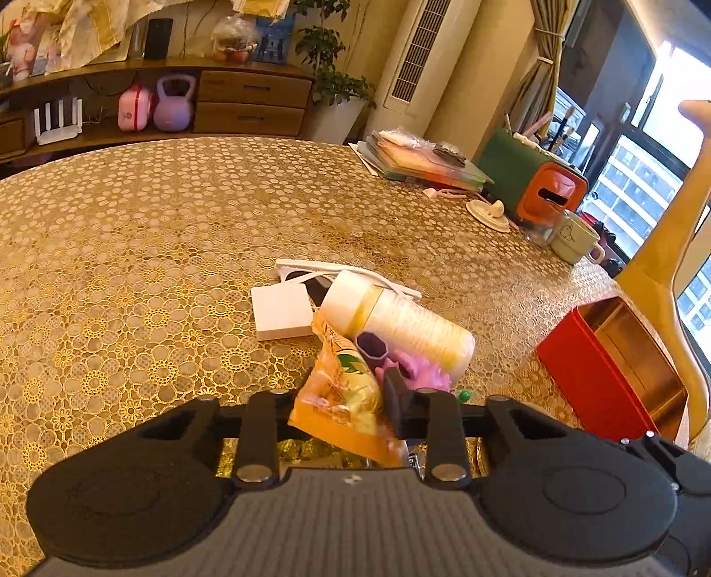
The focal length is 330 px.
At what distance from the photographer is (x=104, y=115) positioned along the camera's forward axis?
43.09 inches

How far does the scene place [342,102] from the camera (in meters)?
1.410

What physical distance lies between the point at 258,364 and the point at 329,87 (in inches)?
59.39

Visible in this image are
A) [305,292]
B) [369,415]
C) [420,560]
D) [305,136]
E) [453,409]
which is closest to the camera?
[420,560]

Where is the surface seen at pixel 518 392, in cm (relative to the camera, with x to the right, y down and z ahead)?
(14.6, 8.5, 25.8)

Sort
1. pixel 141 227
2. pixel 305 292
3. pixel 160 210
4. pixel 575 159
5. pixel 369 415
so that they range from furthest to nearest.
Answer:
pixel 575 159 > pixel 160 210 > pixel 141 227 > pixel 305 292 > pixel 369 415

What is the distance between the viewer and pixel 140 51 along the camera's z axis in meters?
1.001

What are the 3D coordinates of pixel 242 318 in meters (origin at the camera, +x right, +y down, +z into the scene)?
(-0.079, 0.017, 0.233)

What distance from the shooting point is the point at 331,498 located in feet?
0.174

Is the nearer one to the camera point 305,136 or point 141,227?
point 141,227

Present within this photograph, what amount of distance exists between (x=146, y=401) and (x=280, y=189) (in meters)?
0.296

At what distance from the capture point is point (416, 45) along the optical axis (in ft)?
4.201

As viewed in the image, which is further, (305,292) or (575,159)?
(575,159)

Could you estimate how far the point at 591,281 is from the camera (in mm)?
514

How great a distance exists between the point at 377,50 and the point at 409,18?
0.262 m

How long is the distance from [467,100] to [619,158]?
5.919 ft

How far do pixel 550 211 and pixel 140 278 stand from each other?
0.617m

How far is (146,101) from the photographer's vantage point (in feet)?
3.395

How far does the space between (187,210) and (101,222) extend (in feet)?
0.307

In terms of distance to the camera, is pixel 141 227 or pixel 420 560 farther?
pixel 141 227

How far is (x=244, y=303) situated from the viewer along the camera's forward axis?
9.59 inches

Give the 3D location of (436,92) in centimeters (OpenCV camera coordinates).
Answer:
(45.4, -109.0, 150.2)

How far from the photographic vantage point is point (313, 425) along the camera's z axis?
10.4cm
